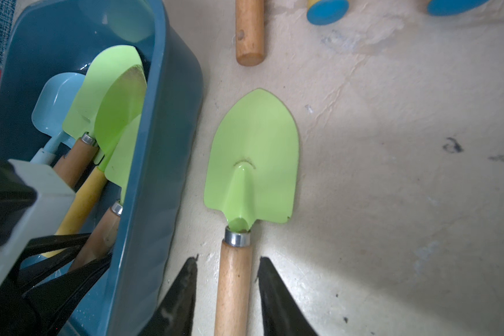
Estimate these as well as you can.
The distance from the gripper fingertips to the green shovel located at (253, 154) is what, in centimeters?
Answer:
7.7cm.
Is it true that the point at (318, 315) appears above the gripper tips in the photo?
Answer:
No.
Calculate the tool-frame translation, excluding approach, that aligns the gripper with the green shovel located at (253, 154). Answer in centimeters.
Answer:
Right 1.8cm, then up 2.7cm.
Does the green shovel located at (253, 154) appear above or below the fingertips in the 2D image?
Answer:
Above.
